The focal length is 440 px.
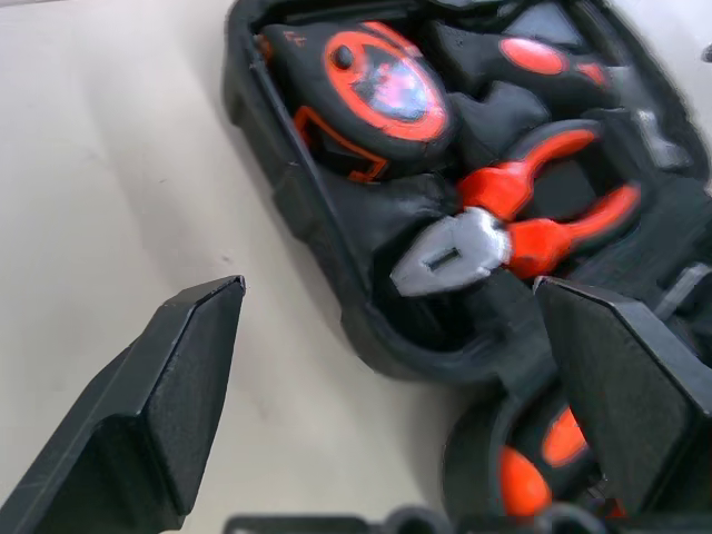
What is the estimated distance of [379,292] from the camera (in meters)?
0.13

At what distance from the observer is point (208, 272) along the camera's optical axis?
0.14 m

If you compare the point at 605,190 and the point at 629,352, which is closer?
the point at 629,352

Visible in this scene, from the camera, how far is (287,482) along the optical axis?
12.8 cm

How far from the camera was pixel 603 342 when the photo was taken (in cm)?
7.7

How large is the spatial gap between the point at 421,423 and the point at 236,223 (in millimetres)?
92

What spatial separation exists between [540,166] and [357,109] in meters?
0.08

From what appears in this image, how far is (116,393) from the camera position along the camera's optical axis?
60 mm

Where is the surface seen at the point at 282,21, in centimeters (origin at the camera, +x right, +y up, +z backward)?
(-2.5, 8.4, -14.9)

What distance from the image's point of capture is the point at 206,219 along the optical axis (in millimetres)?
145

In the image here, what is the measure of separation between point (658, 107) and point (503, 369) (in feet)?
0.56

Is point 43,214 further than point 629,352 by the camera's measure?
Yes

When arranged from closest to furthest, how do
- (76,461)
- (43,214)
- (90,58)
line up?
(76,461) → (43,214) → (90,58)

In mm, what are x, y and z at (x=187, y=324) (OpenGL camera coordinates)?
(-28, -9, -72)

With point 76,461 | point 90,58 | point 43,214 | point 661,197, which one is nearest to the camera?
point 76,461

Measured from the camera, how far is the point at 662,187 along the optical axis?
0.19 m

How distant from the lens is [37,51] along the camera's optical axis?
0.472 ft

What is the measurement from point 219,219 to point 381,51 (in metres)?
0.08

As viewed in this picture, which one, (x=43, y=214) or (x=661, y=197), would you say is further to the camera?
(x=661, y=197)

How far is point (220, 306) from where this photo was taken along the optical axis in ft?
0.29

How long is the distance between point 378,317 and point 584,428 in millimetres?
59

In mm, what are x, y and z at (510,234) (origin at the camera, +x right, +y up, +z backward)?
(53, 12, -151)

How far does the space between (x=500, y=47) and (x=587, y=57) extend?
56 millimetres
